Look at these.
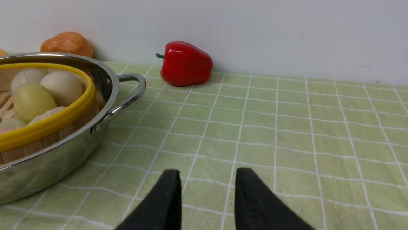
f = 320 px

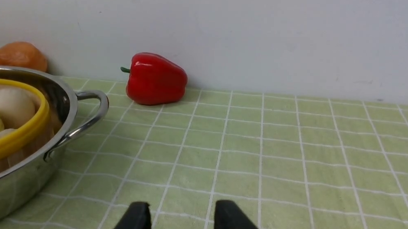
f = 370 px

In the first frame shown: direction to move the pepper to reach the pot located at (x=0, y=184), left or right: left
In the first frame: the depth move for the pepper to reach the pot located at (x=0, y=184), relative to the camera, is closer
